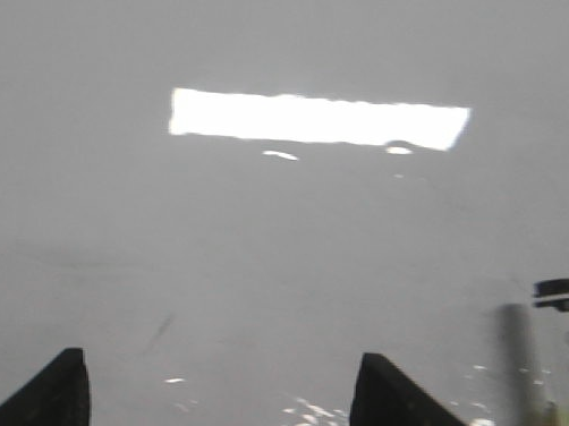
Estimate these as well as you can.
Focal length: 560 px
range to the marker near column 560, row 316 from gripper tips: 14 centimeters
